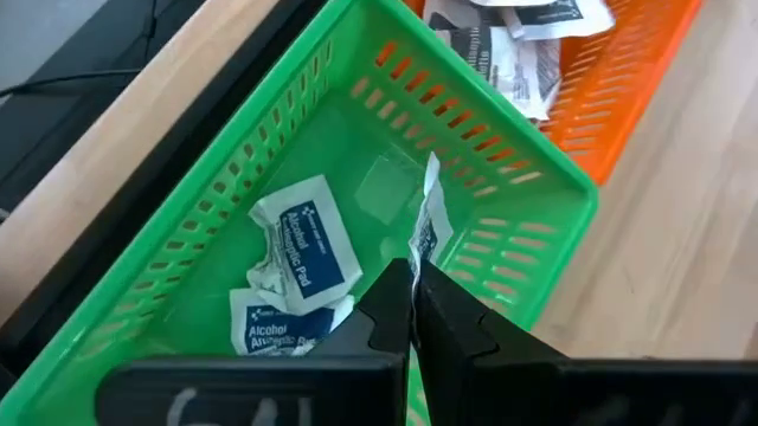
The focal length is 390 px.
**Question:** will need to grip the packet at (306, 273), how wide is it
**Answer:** 3.9 centimeters or so.

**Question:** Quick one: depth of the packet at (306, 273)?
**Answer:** 15.1 centimeters from the camera.

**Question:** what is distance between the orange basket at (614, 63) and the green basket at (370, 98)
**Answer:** Approximately 11.2 centimeters.

